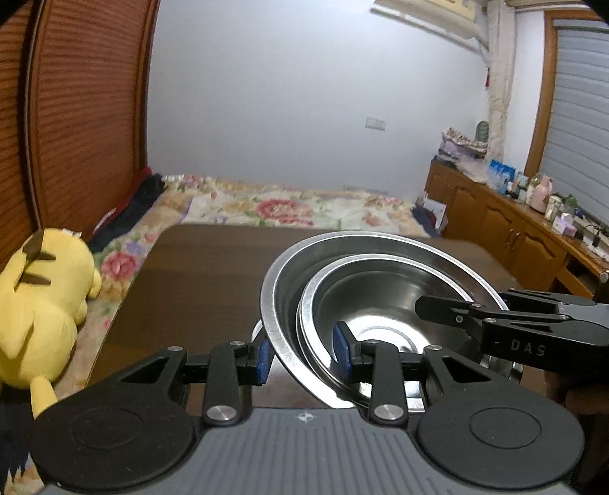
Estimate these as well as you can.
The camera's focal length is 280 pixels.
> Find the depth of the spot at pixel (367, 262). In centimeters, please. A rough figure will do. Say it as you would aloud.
Nineteen centimetres.
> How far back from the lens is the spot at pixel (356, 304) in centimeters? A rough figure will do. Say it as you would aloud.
Nineteen centimetres.
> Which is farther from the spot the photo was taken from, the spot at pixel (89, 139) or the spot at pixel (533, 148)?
The spot at pixel (533, 148).
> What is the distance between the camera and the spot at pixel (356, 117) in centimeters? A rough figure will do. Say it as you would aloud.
One hundred ninety-one centimetres.
